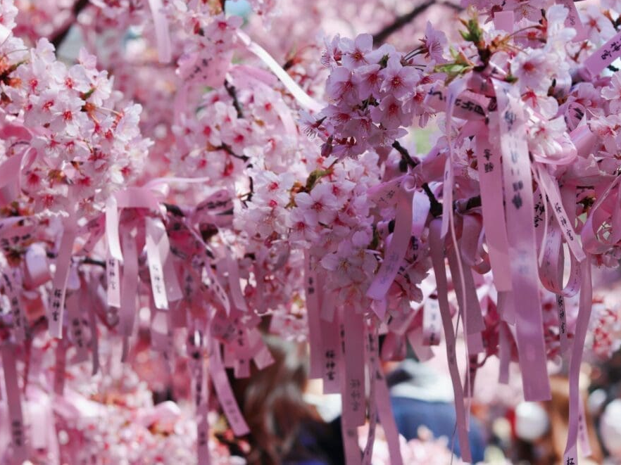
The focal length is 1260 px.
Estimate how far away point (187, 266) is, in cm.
143.0
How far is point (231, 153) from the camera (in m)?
1.461
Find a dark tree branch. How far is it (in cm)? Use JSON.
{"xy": [401, 22], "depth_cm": 242.9}
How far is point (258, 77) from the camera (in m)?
1.481
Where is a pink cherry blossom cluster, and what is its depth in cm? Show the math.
Position in the image: (374, 91)
Endpoints: (322, 137), (442, 34)
Size in the image = √((442 - 322)² + (137 - 34)²) = 158 px
Actual size ≈ 13.7 cm
Depth = focal length × actual size / size in the image = 1260 × 13.7 / 158 = 109.3 cm
